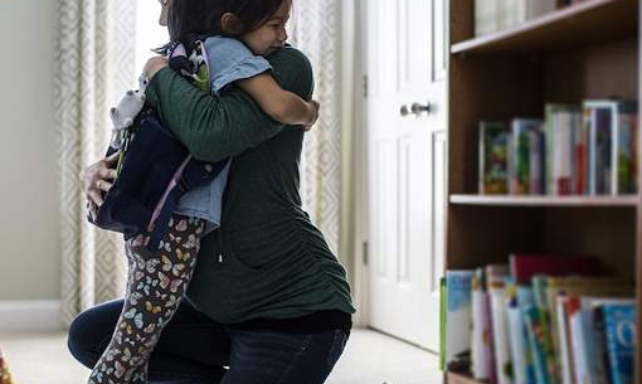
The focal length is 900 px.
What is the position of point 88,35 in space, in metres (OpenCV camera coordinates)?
(-0.98, -0.66, 3.78)

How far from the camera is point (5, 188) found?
385 centimetres

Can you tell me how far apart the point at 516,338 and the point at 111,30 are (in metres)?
2.65

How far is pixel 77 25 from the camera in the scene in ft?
12.5

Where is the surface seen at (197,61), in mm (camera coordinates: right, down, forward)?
(-229, -242, 1665)

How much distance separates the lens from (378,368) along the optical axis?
9.86 feet

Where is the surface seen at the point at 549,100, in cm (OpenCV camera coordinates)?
(46, -19, 187)

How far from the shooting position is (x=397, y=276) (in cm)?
368

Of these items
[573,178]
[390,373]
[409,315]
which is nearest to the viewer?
[573,178]

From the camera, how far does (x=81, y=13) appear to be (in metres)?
3.81

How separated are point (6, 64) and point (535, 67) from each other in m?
2.66

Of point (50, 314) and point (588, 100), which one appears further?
point (50, 314)

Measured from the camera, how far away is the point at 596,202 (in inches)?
60.1

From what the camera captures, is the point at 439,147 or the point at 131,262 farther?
the point at 439,147

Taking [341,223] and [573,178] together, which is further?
[341,223]

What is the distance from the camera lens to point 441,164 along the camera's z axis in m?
3.25

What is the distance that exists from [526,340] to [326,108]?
7.92ft

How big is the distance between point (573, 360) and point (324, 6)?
271 centimetres

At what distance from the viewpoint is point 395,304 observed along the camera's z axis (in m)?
3.68

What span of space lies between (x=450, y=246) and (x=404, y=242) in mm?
1626

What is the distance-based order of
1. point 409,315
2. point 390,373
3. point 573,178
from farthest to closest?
point 409,315 → point 390,373 → point 573,178

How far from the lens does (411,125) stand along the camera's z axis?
3.52 metres

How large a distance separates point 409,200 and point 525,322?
1837mm
